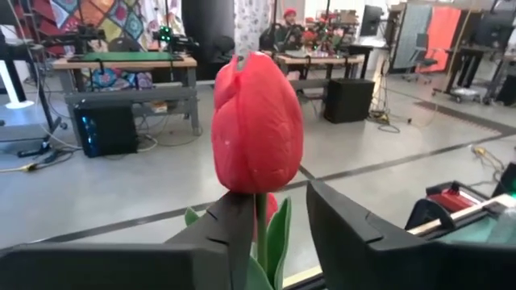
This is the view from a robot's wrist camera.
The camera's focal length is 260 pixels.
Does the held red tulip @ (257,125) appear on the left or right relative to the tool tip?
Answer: left
